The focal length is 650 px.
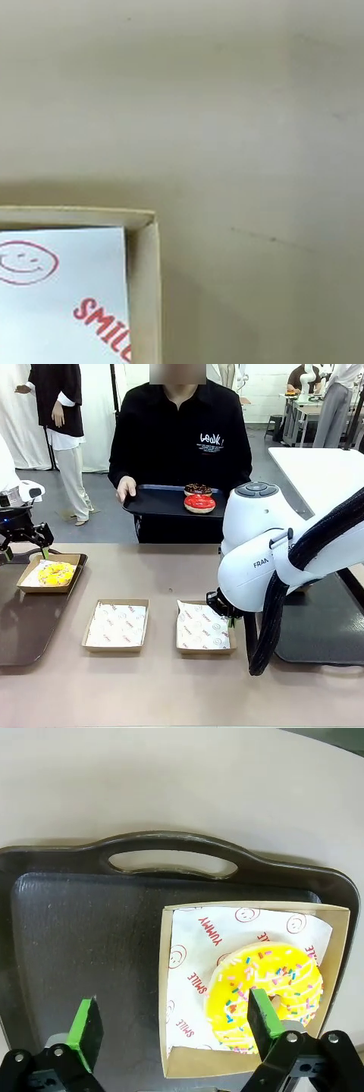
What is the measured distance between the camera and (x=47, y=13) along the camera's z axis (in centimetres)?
15.6

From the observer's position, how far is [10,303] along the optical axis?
0.520 ft

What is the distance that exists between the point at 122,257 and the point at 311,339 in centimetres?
5.5

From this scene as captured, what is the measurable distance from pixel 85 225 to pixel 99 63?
1.57 inches

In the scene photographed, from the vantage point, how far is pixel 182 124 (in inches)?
6.31

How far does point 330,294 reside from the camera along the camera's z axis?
0.166 meters

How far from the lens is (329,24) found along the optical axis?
0.158 m

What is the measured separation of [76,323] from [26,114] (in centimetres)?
5.5

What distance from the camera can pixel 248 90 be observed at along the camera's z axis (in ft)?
0.523

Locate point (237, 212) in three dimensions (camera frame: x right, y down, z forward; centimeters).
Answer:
(1.4, 0.7, 16.3)

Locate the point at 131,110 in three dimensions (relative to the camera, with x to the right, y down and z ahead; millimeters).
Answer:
(-12, -18, 160)

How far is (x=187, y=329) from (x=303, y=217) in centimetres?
4.2

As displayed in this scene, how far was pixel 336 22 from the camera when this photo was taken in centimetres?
15.8

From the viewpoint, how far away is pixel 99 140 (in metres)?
0.160

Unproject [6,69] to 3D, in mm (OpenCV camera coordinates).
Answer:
(-43, -29, 158)

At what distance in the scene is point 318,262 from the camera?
165mm
